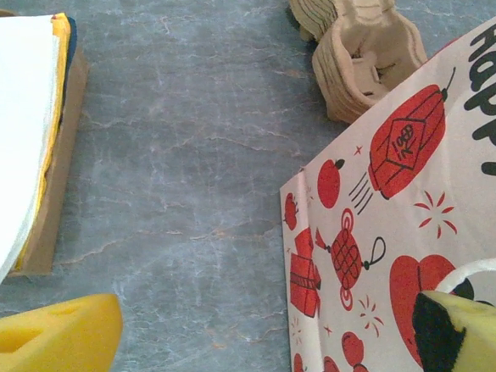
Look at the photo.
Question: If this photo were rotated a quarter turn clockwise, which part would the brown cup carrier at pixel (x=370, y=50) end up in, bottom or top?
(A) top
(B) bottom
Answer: B

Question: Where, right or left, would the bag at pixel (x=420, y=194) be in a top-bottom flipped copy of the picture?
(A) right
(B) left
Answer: A

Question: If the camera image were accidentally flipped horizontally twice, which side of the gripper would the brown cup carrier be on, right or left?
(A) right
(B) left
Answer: A

